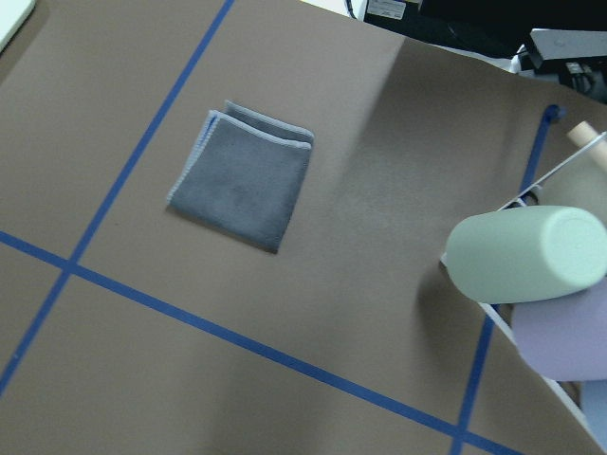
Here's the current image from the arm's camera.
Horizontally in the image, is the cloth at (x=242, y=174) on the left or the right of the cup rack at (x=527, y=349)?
Left
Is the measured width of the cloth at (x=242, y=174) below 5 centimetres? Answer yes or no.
No
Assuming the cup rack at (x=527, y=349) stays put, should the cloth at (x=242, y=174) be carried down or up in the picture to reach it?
Down
